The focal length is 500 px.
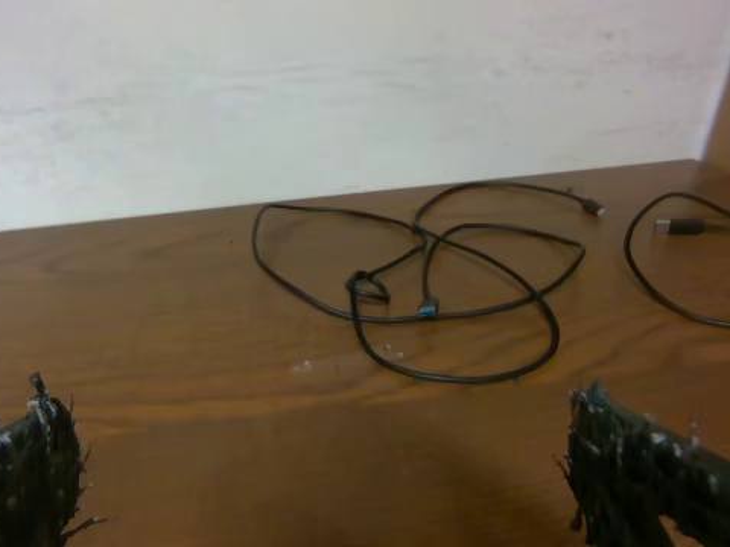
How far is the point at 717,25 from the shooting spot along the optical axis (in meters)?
0.604

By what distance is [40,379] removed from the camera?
13.52 inches

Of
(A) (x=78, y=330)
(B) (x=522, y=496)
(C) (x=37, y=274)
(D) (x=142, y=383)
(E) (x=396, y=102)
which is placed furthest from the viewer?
(E) (x=396, y=102)

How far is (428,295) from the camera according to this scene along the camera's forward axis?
42.0 centimetres

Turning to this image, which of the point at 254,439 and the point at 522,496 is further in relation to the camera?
the point at 254,439

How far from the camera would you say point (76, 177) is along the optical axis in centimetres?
53.6

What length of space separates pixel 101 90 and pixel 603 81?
574 mm

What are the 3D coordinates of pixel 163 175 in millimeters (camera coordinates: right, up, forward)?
(-237, 115, 556)

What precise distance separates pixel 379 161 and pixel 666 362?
369 mm

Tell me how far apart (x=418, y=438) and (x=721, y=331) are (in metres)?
0.244

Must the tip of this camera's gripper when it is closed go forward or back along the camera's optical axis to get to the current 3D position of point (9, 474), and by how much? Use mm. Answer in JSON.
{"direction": "back", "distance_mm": 27}

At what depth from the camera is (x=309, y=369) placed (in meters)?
0.349

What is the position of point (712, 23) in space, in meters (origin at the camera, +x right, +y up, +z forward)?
(0.394, 0.286, 0.603)

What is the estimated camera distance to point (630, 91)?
0.626 metres

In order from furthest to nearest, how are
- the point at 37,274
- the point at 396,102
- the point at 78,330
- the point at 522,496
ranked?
the point at 396,102 > the point at 37,274 > the point at 78,330 > the point at 522,496

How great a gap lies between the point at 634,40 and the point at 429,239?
1.135 feet

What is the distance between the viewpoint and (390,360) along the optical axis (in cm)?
35.6

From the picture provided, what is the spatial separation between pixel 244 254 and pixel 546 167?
407 millimetres

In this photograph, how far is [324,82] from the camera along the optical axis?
54.3 cm

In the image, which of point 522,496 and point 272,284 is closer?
point 522,496

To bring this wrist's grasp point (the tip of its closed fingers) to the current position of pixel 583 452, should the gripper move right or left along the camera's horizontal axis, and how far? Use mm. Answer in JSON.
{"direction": "right", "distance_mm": 49}

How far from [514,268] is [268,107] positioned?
314 mm

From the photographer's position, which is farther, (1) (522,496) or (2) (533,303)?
(2) (533,303)

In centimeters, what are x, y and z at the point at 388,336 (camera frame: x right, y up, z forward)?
(1.7, -4.8, 37.9)

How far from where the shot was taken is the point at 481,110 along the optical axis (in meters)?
0.599

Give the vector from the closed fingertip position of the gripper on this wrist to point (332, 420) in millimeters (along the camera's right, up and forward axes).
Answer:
(-11, -58, 216)

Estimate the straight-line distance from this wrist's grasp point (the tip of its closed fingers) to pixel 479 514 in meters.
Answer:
0.198
